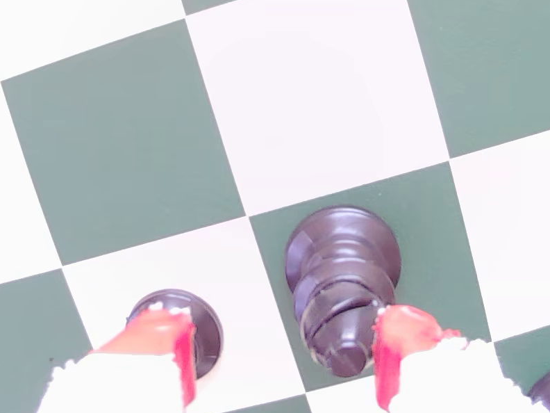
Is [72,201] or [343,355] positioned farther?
[72,201]

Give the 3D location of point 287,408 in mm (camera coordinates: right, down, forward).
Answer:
(2, 40, 166)

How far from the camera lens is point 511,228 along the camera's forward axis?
15.4 cm

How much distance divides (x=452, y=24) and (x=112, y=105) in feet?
0.20

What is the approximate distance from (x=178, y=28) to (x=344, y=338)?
63mm

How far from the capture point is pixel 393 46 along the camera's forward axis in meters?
0.15

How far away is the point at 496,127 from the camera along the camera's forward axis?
149 millimetres

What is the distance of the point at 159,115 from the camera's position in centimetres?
15.2

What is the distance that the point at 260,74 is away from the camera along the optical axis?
0.490 ft

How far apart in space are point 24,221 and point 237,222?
1.63 inches

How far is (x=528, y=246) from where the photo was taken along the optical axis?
0.15m

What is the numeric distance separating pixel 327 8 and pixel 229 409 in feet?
0.26

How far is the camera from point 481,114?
0.489 feet

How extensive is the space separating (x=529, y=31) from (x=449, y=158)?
2.7 centimetres

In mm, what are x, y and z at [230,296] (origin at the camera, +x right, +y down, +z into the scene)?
(-8, 17, 160)

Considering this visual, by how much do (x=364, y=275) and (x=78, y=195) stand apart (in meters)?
0.06

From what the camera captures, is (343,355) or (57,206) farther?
(57,206)

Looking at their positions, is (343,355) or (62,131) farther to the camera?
(62,131)

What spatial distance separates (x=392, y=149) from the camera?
152mm

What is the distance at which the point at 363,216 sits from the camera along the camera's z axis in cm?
15.0

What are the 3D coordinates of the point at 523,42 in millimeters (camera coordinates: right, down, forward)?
(44, -29, 145)
